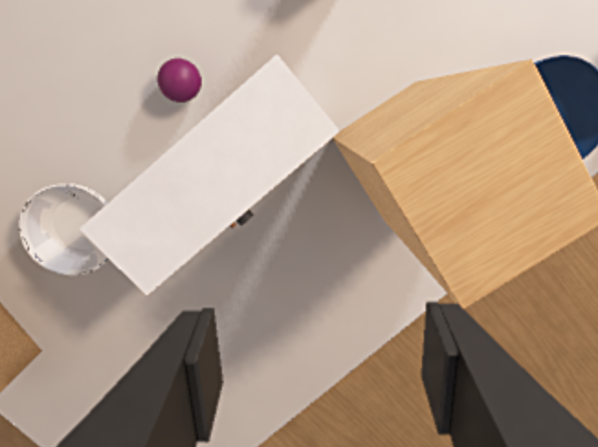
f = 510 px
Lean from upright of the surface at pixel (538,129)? 90°.
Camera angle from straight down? 13°.
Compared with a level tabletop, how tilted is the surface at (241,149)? 0°.
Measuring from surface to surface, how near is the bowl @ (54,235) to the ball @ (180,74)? 0.11 m.
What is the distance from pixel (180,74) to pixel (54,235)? 0.21 m.
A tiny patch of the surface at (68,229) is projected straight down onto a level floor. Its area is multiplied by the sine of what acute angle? 89°.
